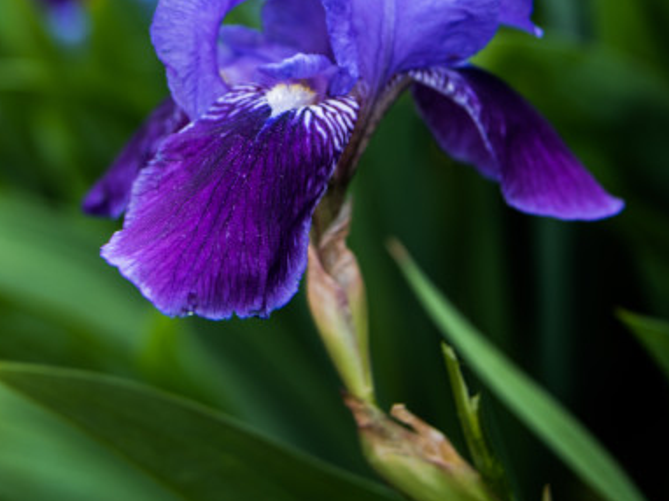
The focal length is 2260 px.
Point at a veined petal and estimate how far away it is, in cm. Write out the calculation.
Pixel: (233, 202)
Edge pixels: (151, 302), (340, 97)
Span in the image = sqrt((340 - 151)^2 + (302 - 97)^2) = 279 px
Real span ≈ 5.6 cm
Distance from the camera = focal length * real span / span in the image = 2260 * 5.6 / 279 = 45.4 cm
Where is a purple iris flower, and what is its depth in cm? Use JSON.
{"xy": [321, 70], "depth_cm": 47.9}
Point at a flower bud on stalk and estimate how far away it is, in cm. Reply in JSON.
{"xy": [400, 426], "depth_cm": 47.4}
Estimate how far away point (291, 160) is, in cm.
46.1
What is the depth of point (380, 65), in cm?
48.5
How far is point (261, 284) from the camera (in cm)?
45.2
